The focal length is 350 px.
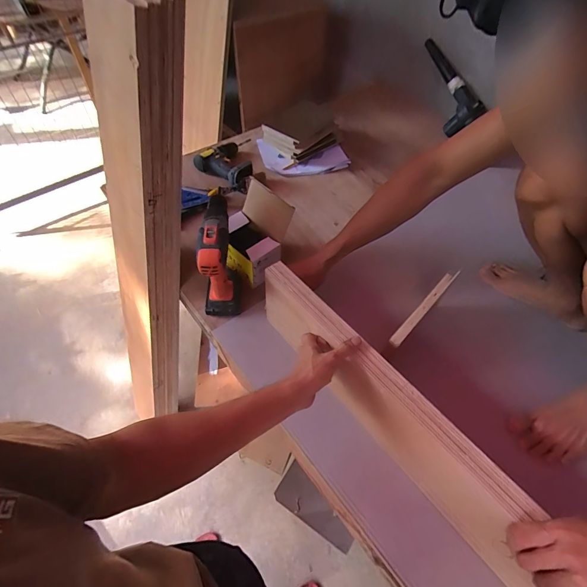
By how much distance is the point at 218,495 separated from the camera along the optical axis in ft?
4.314

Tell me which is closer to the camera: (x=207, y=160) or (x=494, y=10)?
(x=494, y=10)

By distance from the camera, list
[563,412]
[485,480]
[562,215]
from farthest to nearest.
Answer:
1. [563,412]
2. [562,215]
3. [485,480]

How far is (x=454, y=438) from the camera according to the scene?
49.1cm

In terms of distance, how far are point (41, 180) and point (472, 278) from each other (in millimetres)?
2643

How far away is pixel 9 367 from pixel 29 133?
1.436 meters

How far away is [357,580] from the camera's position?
1162 millimetres

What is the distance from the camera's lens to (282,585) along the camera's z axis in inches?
45.80

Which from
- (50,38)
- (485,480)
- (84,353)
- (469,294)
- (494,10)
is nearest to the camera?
(494,10)

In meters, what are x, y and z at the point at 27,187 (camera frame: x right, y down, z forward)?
(-1.717, -0.685, 2.245)

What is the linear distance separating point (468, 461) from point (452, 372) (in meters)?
0.291

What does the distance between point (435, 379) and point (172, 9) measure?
0.773 m

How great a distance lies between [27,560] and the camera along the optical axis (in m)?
0.215

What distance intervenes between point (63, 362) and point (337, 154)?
1.535 m

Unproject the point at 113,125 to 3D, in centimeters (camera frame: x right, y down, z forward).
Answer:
(-46.1, -42.9, 88.9)

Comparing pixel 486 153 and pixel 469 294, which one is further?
pixel 469 294

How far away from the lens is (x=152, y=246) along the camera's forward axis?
2.399ft

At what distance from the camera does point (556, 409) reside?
653 mm

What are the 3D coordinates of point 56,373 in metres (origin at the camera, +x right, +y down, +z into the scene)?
(-1.108, 0.374, 1.627)

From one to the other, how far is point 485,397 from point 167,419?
614 mm

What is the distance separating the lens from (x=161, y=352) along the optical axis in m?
0.984

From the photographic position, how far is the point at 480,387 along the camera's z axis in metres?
0.719

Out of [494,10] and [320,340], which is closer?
[494,10]
